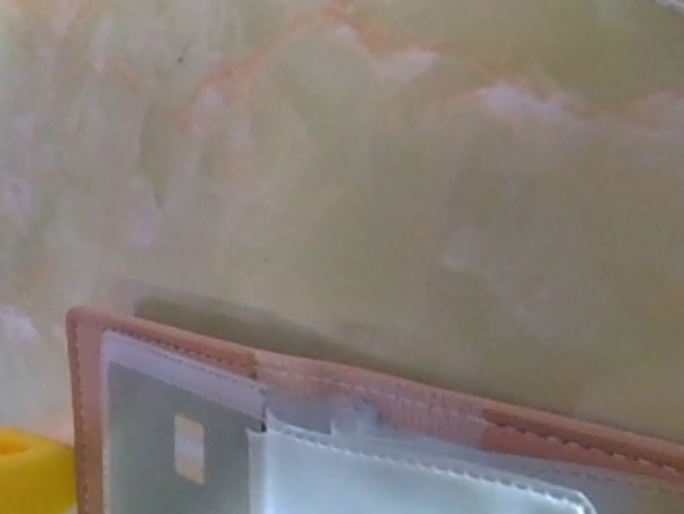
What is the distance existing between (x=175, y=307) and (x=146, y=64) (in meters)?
0.05

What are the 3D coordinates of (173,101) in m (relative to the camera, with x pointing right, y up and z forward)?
(-0.032, 0.030, 0.158)

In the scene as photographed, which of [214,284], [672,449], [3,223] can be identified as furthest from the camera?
[3,223]

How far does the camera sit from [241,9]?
0.14 metres

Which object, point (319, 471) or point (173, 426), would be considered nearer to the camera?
point (319, 471)

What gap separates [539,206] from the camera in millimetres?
101

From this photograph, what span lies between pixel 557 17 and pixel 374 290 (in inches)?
1.90

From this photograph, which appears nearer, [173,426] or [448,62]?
[448,62]

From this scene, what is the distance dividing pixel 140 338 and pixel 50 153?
58 millimetres

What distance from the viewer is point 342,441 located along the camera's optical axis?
0.406 feet

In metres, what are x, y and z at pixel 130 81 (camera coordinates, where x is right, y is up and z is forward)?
(-0.042, 0.036, 0.168)

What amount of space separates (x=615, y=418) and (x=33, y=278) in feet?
0.50

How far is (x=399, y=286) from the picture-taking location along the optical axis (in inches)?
4.69

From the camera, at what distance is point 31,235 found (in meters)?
0.20

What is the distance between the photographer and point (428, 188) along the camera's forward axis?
11.4 cm

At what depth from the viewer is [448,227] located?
112 mm

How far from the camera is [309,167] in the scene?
0.13 m

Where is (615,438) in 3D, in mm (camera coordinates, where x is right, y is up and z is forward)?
(33, -22, 95)

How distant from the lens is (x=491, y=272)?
10.7 cm

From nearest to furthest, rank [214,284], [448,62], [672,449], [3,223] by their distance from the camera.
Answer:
[672,449] → [448,62] → [214,284] → [3,223]

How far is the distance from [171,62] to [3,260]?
0.285 ft

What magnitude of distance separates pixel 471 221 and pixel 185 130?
2.69 inches
